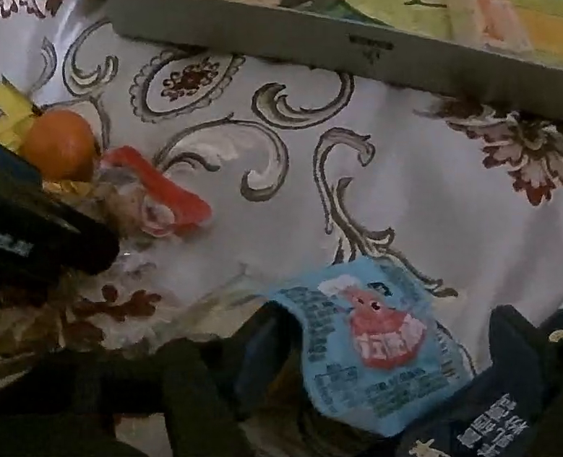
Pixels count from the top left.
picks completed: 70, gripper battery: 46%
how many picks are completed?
70 picks are completed.
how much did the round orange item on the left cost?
I can't tell its price from a photo.
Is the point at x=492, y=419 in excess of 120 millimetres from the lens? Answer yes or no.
Yes
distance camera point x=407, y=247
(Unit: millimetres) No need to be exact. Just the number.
227
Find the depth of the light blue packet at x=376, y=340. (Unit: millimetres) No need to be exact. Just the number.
167
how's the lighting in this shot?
Dim, with dark shadowy areas.
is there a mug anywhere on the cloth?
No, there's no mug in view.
